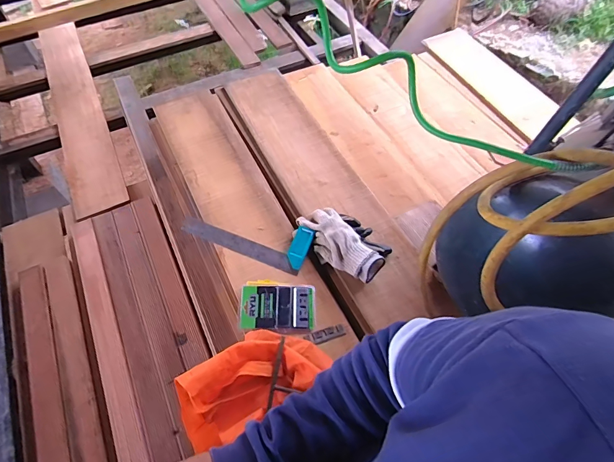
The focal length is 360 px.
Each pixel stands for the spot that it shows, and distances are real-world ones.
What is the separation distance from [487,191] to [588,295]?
0.639 ft

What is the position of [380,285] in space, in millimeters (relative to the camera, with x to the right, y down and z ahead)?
(157, 119, 780)

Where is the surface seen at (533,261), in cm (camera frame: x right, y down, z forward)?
(31.2, 4.3, 51.1)

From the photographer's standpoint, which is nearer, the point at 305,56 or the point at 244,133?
the point at 244,133

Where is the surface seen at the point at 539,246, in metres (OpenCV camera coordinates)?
(0.311, 0.022, 0.498)

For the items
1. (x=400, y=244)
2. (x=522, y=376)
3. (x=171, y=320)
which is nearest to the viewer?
(x=522, y=376)

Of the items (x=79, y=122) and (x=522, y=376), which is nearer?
(x=522, y=376)

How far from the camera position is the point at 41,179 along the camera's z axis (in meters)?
2.087

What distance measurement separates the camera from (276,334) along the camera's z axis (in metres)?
0.704

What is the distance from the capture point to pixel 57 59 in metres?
1.784

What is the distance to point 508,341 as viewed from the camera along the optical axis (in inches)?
8.55

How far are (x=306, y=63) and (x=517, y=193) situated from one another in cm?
156.9

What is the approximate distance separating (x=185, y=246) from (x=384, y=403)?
2.366 feet

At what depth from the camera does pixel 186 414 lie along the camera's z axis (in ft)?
2.100

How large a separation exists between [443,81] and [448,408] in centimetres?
132.5

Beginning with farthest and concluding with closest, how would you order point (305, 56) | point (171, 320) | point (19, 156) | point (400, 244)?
point (305, 56)
point (19, 156)
point (171, 320)
point (400, 244)

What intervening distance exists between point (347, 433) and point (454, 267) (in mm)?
378

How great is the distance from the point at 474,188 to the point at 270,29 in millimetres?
1917

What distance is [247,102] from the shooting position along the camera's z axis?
43.65 inches

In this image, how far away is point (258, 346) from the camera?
0.669 meters

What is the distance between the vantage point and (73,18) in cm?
185.6

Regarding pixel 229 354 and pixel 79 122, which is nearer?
pixel 229 354

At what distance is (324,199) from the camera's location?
2.937 feet
